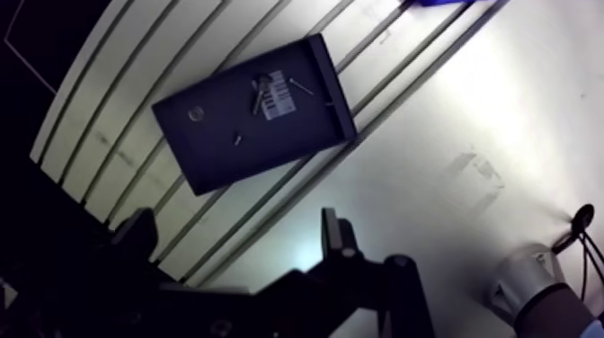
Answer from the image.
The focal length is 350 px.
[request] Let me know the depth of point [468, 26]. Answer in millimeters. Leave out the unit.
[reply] 357
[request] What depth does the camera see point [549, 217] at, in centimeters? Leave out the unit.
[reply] 44.9
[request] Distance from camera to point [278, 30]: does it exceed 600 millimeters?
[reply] no
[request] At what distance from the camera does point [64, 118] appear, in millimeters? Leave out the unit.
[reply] 402
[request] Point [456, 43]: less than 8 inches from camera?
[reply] no
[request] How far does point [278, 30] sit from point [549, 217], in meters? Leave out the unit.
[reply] 0.497
